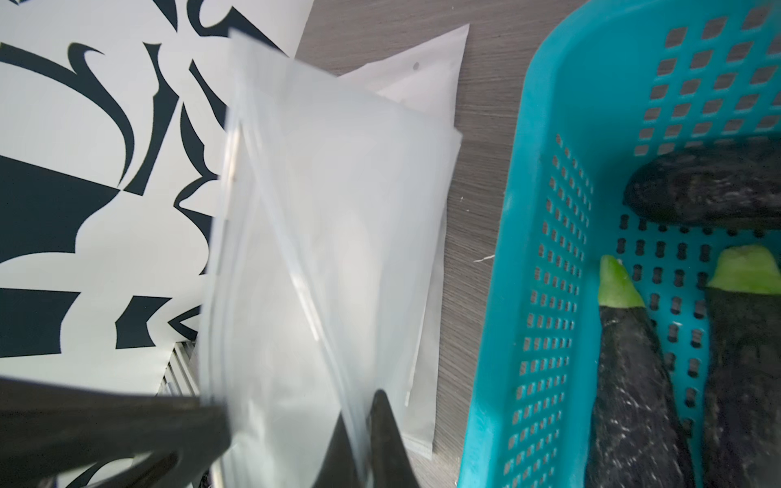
If a plan requires the eggplant at (638, 448) to be right of the gripper in the camera view, is that requirement met?
yes
Judging by the camera image, is 'the gripper is not to the right of the eggplant at (638, 448)' true or false?
true
